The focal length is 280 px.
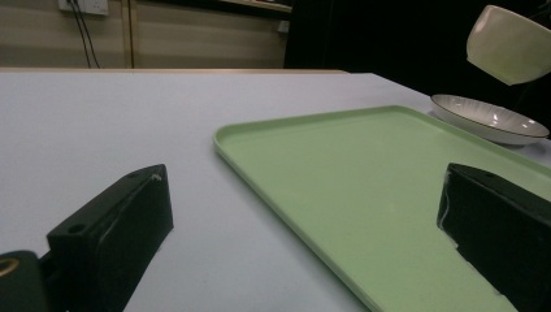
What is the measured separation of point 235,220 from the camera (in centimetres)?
19.8

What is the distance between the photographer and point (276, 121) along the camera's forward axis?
1.072ft

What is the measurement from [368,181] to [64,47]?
4.977 ft

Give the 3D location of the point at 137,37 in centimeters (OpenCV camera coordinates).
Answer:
(-67.8, -58.3, 137.1)

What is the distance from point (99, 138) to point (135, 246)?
0.746ft

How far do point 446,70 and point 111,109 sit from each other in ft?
2.943

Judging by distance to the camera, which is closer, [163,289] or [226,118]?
[163,289]

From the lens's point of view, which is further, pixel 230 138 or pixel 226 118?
pixel 226 118

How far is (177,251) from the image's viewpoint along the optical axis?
16.8 cm

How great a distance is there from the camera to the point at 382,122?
0.418 m

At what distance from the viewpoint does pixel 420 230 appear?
22.3 cm

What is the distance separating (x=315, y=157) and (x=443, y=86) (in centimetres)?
75.5

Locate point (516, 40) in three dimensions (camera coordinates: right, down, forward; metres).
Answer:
(0.281, -0.135, 0.327)

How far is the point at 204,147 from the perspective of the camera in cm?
27.3

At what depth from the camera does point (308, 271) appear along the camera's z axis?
173 mm

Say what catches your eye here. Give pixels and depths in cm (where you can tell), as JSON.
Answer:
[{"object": "tray", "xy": [364, 189], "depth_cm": 25.8}, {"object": "lifted bowl", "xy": [510, 42], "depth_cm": 33.1}, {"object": "plate", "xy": [487, 120]}]

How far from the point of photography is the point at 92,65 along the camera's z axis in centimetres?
134.6

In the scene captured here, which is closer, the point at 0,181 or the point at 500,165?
the point at 0,181
